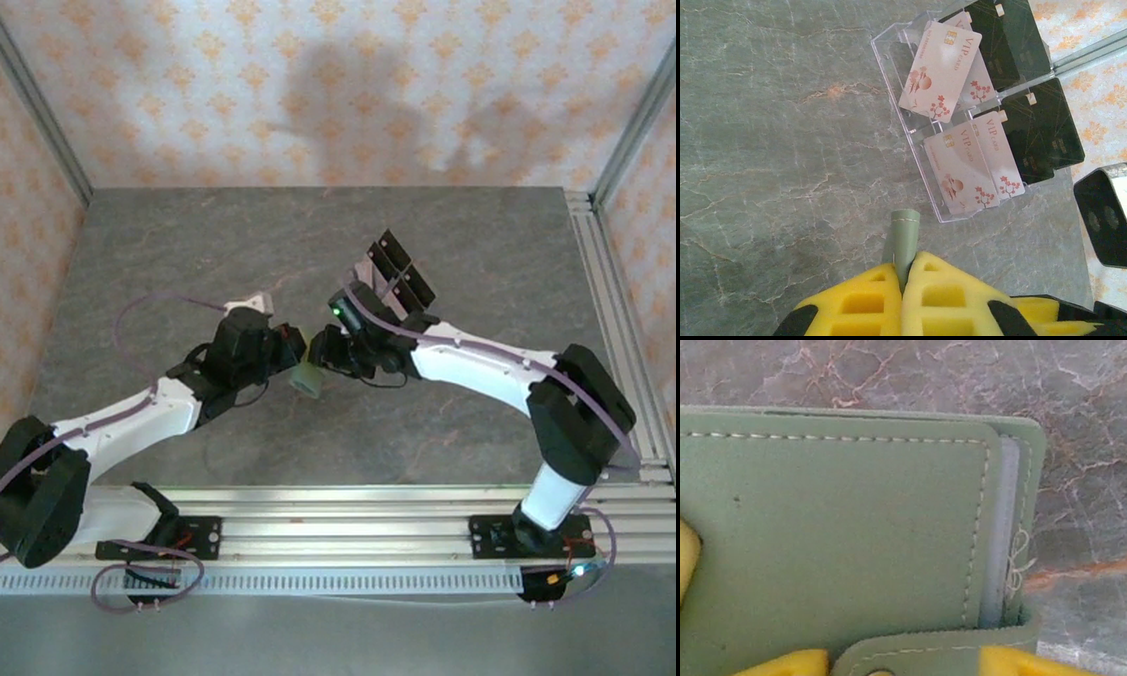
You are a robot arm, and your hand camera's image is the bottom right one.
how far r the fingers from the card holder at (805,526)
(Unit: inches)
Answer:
Estimated at 1.3 inches.
